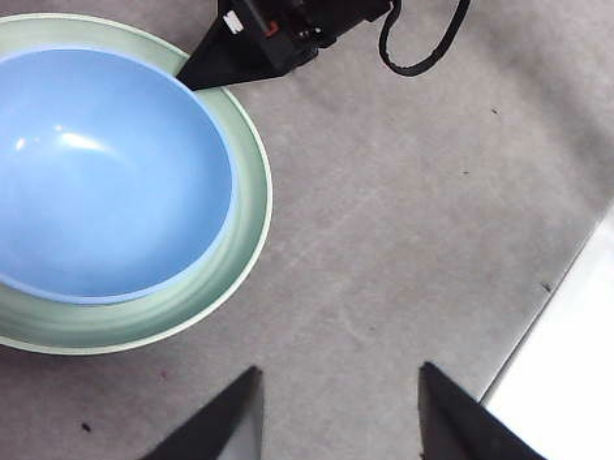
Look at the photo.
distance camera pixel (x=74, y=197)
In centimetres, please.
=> 33.6
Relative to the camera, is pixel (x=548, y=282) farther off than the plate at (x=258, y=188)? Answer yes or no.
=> Yes
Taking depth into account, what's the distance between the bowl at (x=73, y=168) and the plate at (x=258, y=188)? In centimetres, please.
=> 10.3
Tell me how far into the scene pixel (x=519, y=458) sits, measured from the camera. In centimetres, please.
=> 8.2
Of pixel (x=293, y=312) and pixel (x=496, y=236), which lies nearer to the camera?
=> pixel (x=293, y=312)
